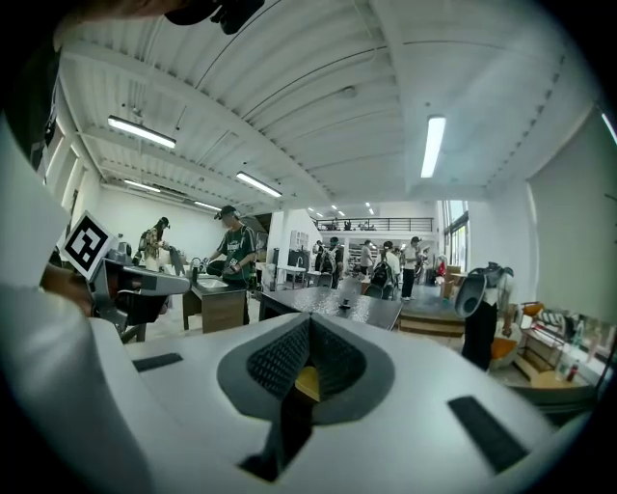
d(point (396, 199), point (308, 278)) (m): 2.79
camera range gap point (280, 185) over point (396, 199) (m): 0.54
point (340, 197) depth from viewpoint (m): 3.55
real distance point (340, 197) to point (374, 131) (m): 2.07
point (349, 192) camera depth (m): 3.34
